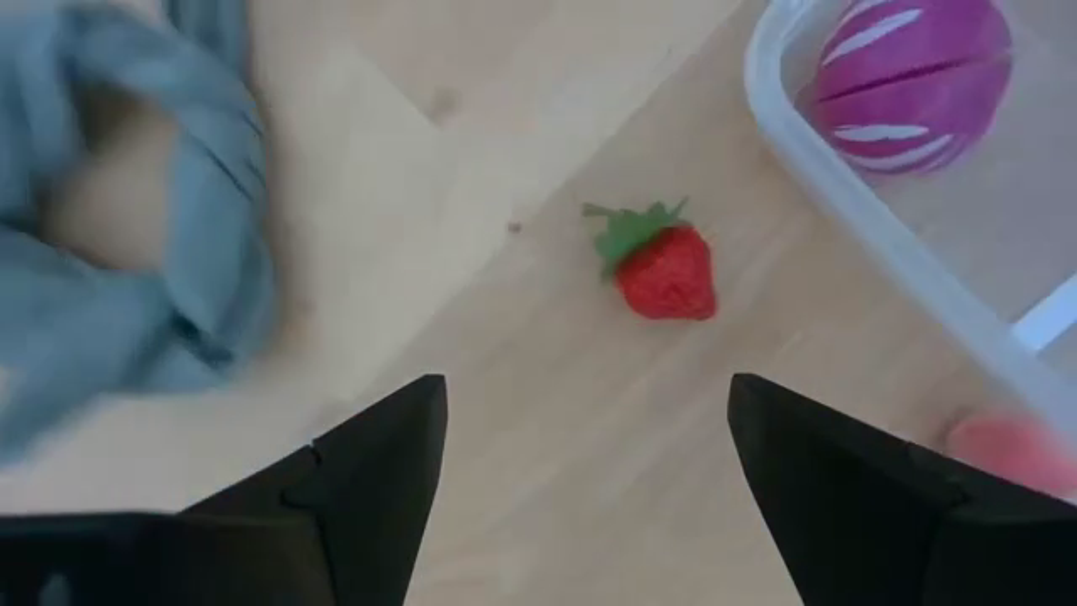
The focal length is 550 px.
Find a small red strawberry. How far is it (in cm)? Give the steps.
Location: (652, 246)
Edges: (605, 263), (710, 258)
Size in the image = √((710 - 605)² + (263 - 258)²) = 105 px
Actual size ≈ 3.7 cm
Depth = focal length · actual size / size in the image = 550 · 3.7 / 105 = 19.4 cm
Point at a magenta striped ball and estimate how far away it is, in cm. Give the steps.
Location: (914, 61)
Edges: (815, 86), (1005, 86)
Size in the image = 1005 - 815 = 190 px
Actual size ≈ 4.8 cm
Depth = focal length · actual size / size in the image = 550 · 4.8 / 190 = 13.9 cm
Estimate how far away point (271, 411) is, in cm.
20.4
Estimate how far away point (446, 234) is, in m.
0.197
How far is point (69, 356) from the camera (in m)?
0.160
